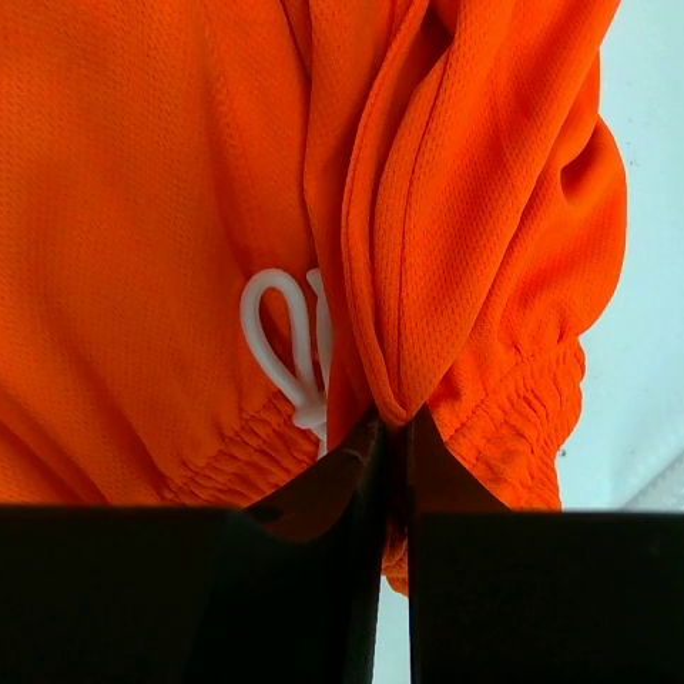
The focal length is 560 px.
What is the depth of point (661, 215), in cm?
27.8
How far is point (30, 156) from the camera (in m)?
0.134
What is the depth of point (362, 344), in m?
0.144
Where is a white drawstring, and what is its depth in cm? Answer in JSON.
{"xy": [309, 399], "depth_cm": 18.5}
